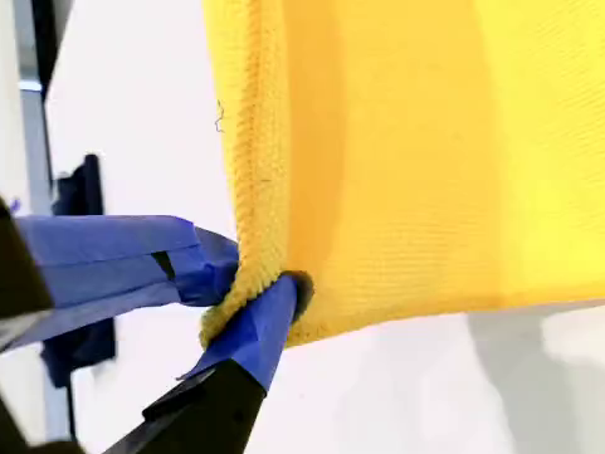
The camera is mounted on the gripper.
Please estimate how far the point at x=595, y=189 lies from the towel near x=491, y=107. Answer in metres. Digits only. 0.040
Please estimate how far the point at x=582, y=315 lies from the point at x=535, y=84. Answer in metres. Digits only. 0.077
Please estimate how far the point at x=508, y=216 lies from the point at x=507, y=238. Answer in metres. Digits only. 0.007
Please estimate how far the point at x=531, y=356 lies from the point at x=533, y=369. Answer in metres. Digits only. 0.004
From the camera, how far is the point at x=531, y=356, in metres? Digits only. 0.201
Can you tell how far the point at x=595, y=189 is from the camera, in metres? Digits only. 0.166
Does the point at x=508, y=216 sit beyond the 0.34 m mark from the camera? no
